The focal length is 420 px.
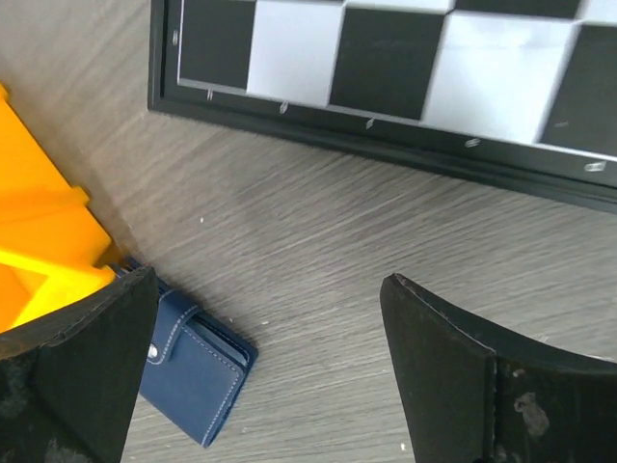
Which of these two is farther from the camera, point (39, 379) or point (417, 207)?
point (417, 207)

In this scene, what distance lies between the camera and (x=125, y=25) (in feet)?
0.69

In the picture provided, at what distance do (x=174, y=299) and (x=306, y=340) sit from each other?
76 mm

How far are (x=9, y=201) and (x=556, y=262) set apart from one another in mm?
252

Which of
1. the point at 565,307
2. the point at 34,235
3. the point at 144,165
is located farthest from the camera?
the point at 144,165

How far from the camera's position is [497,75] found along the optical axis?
13.7cm

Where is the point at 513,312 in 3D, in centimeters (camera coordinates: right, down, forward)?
(8.2, 3.3, 17.4)

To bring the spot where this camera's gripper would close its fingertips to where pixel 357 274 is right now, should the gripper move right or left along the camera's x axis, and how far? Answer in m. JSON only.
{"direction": "right", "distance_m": 0.037}

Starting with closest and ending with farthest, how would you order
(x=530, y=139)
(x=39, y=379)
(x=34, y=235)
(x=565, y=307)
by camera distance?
(x=39, y=379)
(x=530, y=139)
(x=565, y=307)
(x=34, y=235)

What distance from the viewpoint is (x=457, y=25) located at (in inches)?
5.42

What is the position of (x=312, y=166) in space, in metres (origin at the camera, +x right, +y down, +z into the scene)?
(0.002, -0.030, 0.190)

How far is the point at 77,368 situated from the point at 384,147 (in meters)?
0.12

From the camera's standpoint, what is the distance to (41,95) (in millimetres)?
245

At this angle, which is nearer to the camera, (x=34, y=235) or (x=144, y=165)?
(x=34, y=235)

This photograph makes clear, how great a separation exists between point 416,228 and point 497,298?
0.140 feet

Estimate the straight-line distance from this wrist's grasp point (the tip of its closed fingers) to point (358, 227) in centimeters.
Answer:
5.8

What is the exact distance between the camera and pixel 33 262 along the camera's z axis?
0.20 m

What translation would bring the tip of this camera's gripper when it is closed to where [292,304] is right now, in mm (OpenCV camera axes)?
(6, 20, 64)

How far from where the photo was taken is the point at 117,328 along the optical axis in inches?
4.23

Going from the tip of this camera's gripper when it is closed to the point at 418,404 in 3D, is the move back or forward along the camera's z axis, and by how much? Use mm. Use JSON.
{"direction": "back", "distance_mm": 36}

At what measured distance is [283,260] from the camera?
0.21 metres

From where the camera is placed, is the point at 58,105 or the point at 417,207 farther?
the point at 58,105

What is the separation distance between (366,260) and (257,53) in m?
0.10

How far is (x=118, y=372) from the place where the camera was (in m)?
0.11

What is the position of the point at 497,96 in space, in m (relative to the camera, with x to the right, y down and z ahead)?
(0.061, -0.043, 0.139)

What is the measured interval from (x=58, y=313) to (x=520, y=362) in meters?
0.10

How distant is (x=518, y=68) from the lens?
0.443ft
